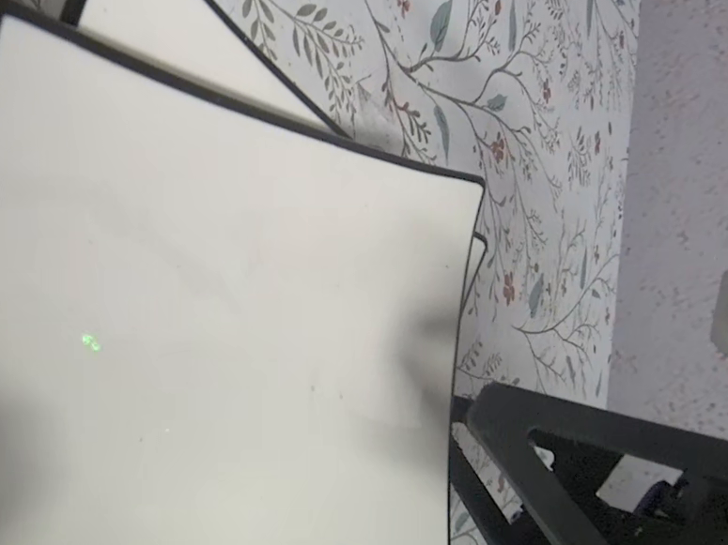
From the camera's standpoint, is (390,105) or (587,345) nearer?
(390,105)

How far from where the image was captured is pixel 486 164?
38.6 cm

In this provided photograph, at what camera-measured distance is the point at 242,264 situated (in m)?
0.166

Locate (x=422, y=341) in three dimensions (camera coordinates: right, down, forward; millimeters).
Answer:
(19, 25, 263)

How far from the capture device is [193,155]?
145 millimetres

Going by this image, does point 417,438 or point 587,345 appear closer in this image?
point 417,438

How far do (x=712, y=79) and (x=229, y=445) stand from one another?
67.1 centimetres

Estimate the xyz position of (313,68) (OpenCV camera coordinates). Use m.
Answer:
(-0.018, -0.067, 0.234)

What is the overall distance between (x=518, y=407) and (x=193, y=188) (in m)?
0.124

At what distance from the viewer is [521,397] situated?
222mm

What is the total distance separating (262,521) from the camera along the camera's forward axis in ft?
0.594

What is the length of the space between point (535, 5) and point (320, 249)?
0.306 metres

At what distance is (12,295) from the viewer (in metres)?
0.106

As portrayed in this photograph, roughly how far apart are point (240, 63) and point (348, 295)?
0.262ft

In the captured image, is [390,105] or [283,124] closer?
[283,124]

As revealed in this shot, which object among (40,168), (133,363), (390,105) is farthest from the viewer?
(390,105)

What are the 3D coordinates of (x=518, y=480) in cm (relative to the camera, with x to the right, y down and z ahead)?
(4.1, 5.7, 21.6)

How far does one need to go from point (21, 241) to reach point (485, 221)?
1.010 feet

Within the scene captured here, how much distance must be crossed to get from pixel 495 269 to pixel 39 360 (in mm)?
321

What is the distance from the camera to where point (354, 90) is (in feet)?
0.855

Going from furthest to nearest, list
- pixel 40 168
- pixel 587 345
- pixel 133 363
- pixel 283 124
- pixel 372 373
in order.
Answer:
pixel 587 345, pixel 372 373, pixel 283 124, pixel 133 363, pixel 40 168

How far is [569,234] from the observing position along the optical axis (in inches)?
21.05

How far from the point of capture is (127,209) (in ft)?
0.425
